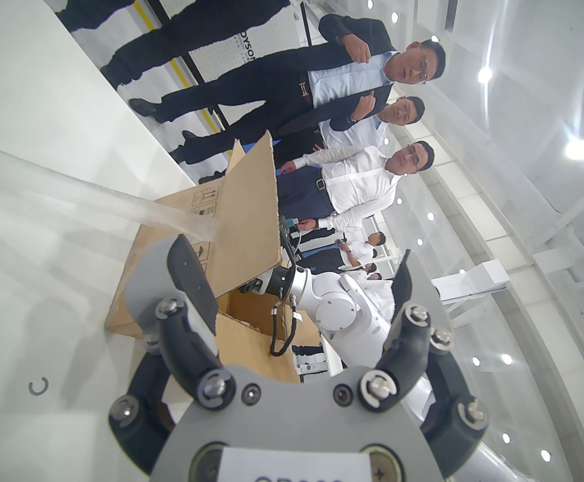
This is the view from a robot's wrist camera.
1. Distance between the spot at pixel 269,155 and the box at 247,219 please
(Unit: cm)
9.6 centimetres.
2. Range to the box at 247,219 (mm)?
270 millimetres.
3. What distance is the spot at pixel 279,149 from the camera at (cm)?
156.5 centimetres.
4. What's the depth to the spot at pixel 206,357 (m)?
0.067 metres.
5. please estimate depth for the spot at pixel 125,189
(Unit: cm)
36.3 centimetres.
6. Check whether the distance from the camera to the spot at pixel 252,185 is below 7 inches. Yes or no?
No.
